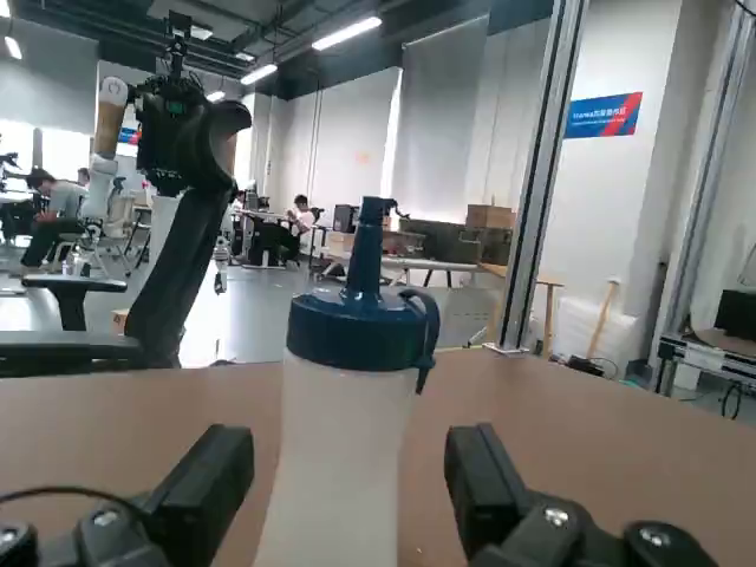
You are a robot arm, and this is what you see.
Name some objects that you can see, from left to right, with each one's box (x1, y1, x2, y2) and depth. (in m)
black office chair: [0, 102, 252, 377]; 0.937 m
ceiling light: [190, 25, 213, 41]; 6.142 m
ceiling light: [241, 64, 278, 85]; 6.345 m
cardboard box: [326, 232, 356, 253]; 2.557 m
cardboard box: [467, 204, 516, 229]; 3.144 m
wooden stool: [480, 263, 565, 359]; 2.620 m
blue red wall sign: [565, 92, 643, 138]; 3.405 m

